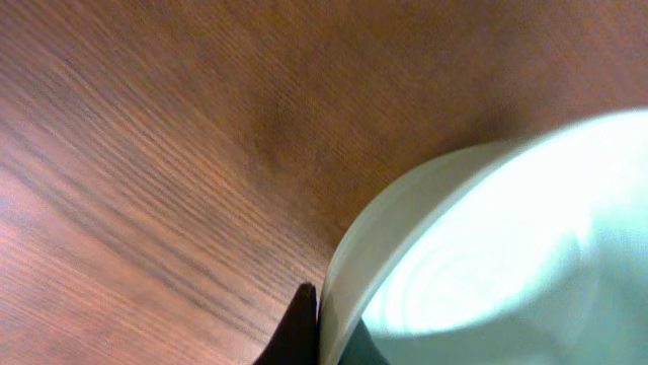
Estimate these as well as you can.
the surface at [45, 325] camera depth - 11.9 centimetres.
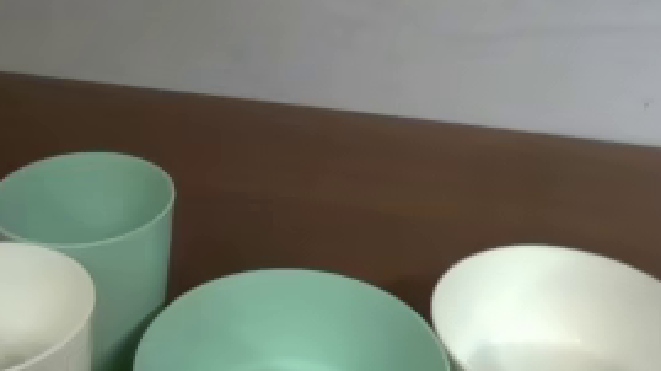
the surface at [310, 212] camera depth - 50.1 centimetres.
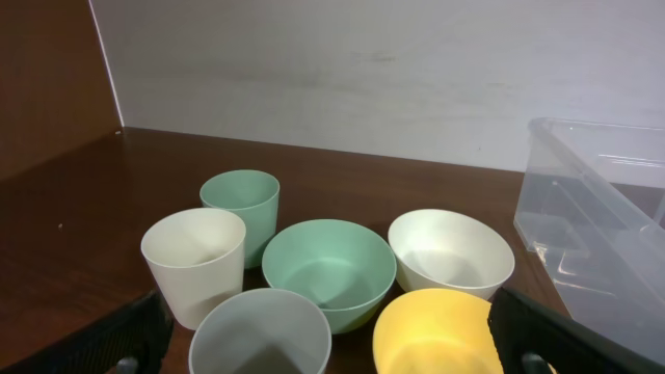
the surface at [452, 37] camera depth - 51.8 centimetres.
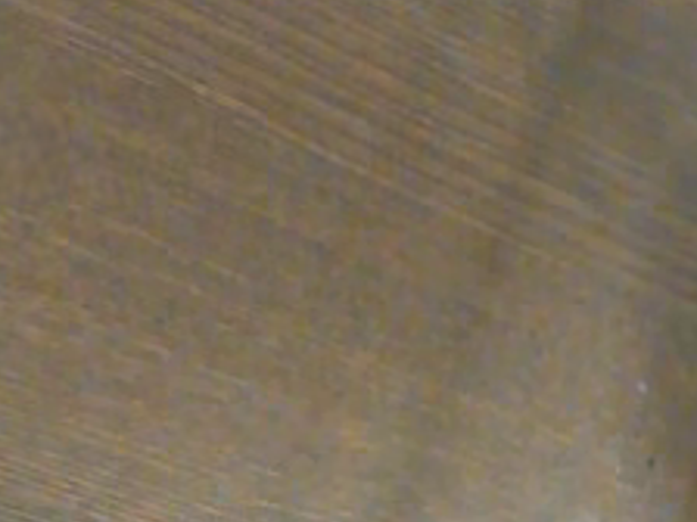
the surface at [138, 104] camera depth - 30.8 centimetres.
